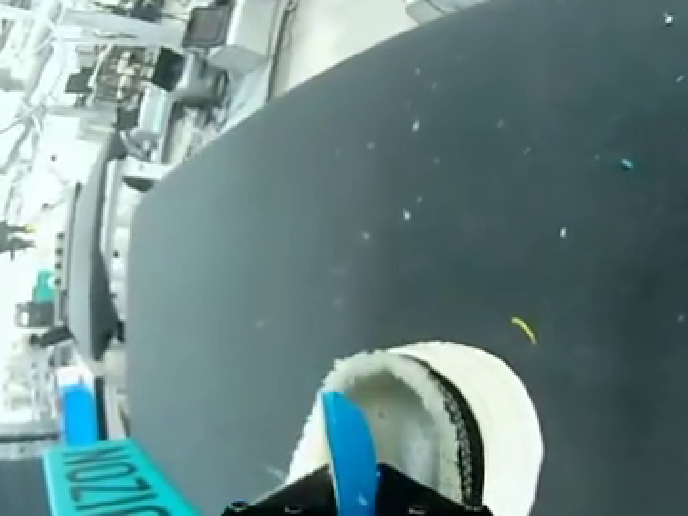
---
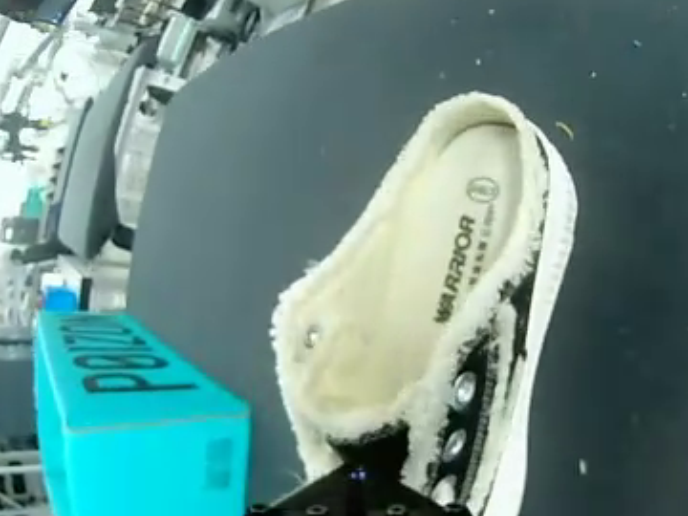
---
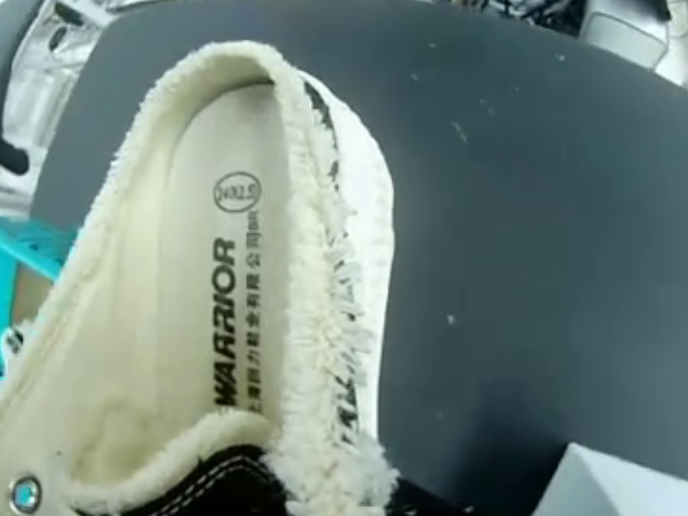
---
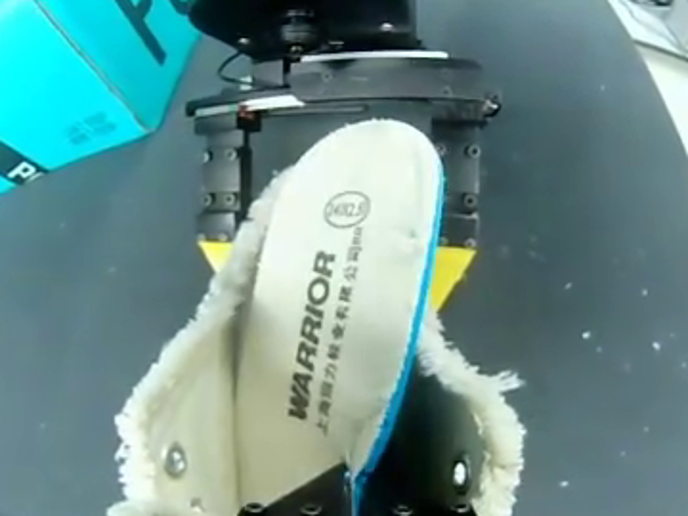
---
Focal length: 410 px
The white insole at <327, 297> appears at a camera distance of 121 millimeters.
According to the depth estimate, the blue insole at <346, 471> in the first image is 88 millimeters from the camera.
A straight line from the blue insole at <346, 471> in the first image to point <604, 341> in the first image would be 92 millimeters long.
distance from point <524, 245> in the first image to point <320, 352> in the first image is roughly 123 millimeters
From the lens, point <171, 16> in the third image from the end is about 2712 millimeters away.
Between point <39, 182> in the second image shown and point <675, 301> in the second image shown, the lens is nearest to point <675, 301> in the second image shown.
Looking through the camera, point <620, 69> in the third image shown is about 296 millimeters away.
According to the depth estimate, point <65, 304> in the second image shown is 1147 millimeters from the camera.
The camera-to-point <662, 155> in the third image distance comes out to 278 millimeters.
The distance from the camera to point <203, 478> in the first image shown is 319 millimeters.
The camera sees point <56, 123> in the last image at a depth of 231 millimeters.
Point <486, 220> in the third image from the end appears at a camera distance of 167 millimeters.
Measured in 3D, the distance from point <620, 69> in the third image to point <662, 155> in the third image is 95 millimeters.
